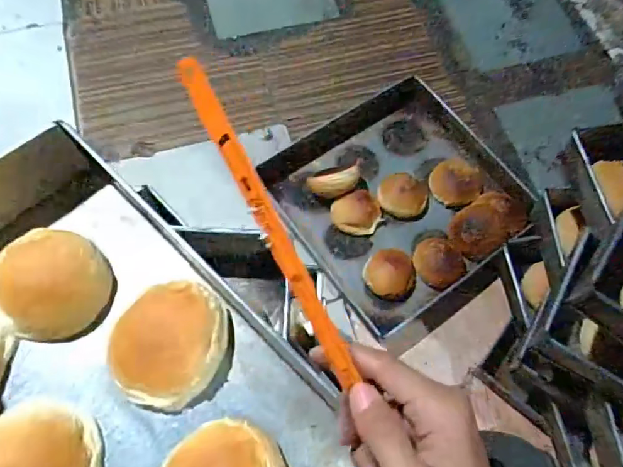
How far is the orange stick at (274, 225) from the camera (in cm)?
26.3
